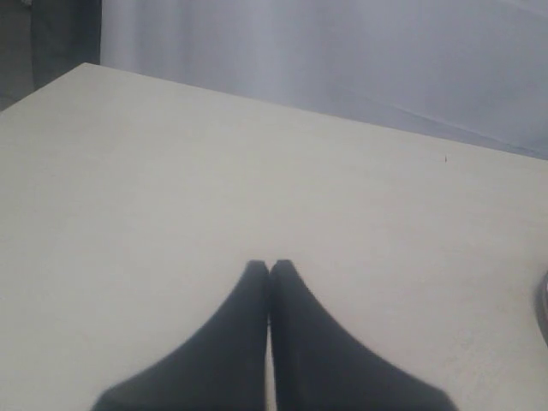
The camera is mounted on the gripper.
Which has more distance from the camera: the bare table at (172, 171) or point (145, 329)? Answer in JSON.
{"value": "bare table at (172, 171)"}
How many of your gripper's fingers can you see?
I can see two of my gripper's fingers.
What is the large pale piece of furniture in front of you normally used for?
It's a table, which is normally used for putting things on or working at.
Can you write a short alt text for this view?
A dark two-fingered gripper points out over a pale, mostly empty tabletop with a light grey backdrop behind it.
